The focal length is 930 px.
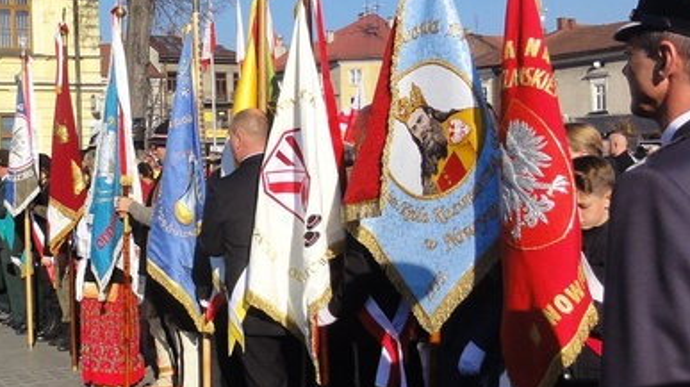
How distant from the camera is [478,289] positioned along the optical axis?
434cm

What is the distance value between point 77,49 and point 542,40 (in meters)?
29.1

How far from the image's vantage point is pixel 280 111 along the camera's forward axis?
5.16m

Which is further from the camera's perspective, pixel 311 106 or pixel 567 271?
pixel 311 106

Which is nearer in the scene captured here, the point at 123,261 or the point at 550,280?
the point at 550,280

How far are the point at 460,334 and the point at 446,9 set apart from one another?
4.90 feet

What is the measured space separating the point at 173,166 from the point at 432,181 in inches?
97.3

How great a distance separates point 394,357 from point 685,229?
294 centimetres

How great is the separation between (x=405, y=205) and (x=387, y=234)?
0.53 ft

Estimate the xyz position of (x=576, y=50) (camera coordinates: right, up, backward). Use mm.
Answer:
(12841, 7998, -53863)

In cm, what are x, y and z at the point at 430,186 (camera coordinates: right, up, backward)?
(39, 3, -436)

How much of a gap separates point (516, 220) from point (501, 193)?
0.70ft

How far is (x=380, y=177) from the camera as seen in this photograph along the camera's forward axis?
4503mm

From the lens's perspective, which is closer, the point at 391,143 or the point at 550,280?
the point at 550,280

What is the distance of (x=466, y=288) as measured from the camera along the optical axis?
13.7 ft

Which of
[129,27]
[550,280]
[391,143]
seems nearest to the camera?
[550,280]

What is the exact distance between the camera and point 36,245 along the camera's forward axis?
29.2ft

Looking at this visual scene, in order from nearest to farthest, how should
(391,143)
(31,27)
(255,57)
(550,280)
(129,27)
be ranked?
(550,280)
(391,143)
(255,57)
(129,27)
(31,27)

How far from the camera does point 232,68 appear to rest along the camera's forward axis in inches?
2644

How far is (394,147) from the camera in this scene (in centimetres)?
446

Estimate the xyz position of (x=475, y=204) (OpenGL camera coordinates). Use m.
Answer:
(0.57, -0.05, -4.25)

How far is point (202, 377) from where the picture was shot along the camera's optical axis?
20.2 ft

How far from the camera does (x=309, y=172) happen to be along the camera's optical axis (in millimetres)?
4895
